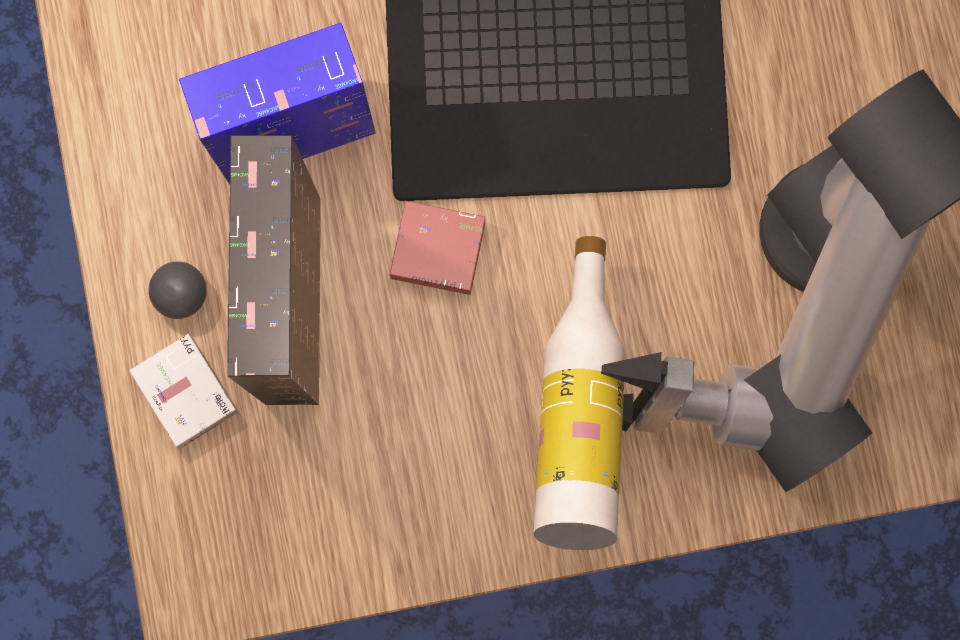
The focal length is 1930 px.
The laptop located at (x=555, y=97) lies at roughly 6 feet from the camera.
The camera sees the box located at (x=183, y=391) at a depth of 6 feet.
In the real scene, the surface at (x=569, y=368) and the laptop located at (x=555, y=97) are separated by 1 foot, point to point.
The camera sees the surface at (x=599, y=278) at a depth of 6 feet.
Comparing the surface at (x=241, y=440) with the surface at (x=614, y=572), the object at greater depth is the surface at (x=614, y=572).
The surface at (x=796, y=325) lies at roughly 6 feet from the camera.
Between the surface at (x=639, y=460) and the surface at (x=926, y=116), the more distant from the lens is the surface at (x=639, y=460).
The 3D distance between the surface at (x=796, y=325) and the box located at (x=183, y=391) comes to 2 feet.
